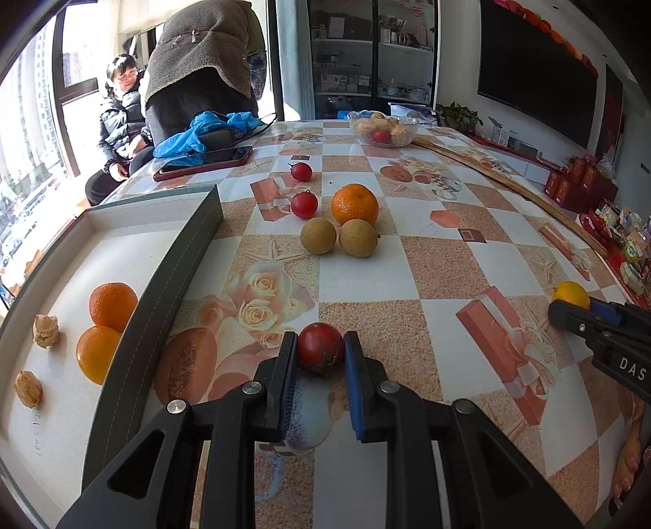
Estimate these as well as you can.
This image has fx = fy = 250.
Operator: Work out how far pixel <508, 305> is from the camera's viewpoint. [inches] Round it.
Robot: 6 in
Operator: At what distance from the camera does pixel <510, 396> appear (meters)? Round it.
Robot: 0.10 m
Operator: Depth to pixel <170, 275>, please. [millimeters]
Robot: 132 mm
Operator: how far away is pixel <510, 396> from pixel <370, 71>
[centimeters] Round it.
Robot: 197 cm
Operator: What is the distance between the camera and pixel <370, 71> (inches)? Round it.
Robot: 51 in
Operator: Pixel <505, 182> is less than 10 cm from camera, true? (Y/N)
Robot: N
